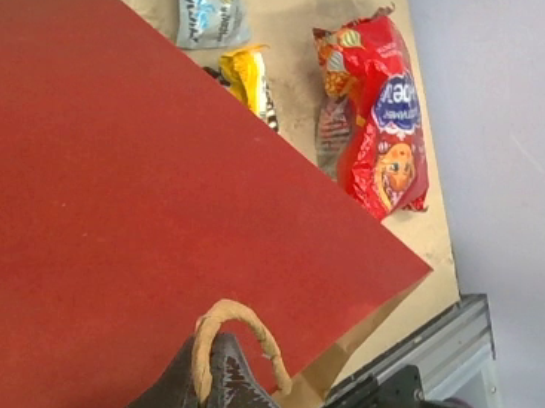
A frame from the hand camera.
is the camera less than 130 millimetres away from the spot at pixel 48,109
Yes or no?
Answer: No
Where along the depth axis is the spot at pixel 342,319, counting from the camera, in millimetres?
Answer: The spot at pixel 342,319 sits about 206 millimetres away.
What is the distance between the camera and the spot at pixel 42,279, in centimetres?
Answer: About 18.6 centimetres.
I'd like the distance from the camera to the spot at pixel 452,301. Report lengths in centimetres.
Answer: The camera is 79.0 centimetres from the spot at pixel 452,301.
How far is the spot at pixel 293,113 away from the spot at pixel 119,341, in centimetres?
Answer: It's about 44.5 centimetres.
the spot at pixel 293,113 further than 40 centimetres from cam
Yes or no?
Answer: Yes
